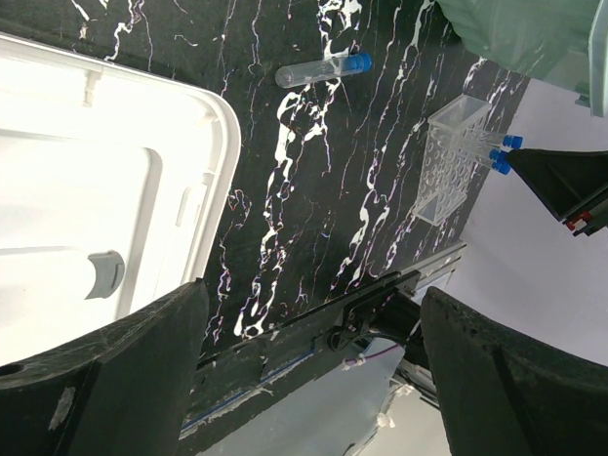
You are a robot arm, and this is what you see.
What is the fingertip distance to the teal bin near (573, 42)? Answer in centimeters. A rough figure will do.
23 centimeters
